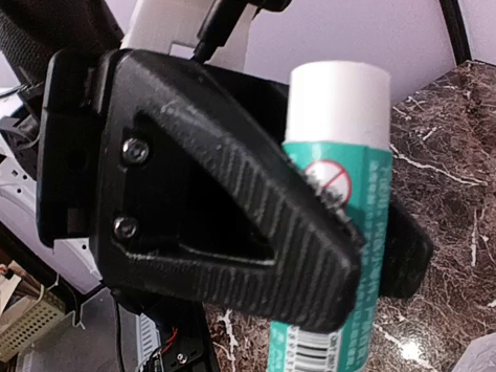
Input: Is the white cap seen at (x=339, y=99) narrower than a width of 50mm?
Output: Yep
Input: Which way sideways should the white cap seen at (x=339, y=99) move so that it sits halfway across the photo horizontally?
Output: Left
